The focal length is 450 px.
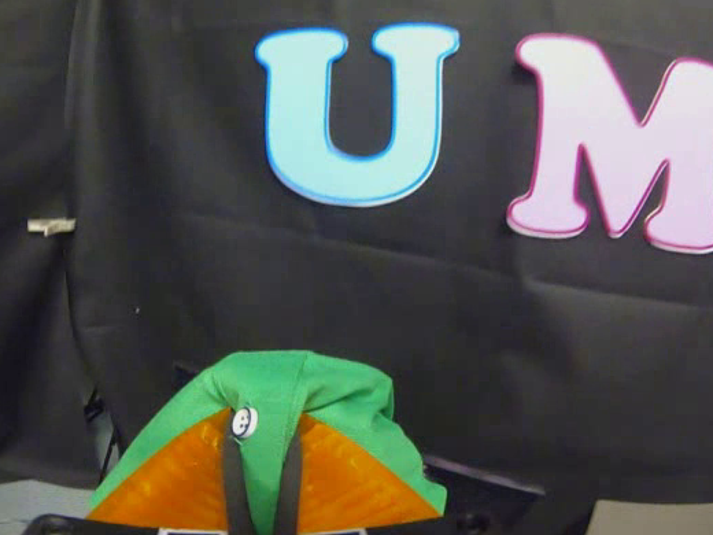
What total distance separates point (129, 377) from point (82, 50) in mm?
935

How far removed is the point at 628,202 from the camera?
0.554m

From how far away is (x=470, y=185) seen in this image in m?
0.628

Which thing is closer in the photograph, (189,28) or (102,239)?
(189,28)

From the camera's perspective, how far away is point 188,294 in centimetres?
84.8

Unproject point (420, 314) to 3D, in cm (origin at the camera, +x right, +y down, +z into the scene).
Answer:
(10.1, 8.5, 69.9)

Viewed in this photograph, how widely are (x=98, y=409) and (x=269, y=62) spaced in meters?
1.133

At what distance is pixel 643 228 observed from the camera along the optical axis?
1.817 feet

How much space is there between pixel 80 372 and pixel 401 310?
0.872m

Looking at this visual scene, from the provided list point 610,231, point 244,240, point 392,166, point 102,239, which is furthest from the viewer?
point 102,239

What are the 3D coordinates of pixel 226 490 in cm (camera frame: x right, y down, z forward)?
(-2.7, 6.1, 9.0)

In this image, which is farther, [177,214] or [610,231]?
[177,214]

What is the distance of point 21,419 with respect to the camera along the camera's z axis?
3.154ft

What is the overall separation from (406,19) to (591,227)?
0.446 m

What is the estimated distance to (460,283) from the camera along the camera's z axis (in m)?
0.668

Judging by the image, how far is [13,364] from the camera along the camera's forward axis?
86.6 centimetres

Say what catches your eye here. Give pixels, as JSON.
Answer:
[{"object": "green garment", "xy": [280, 384]}]

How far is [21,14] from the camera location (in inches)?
25.24
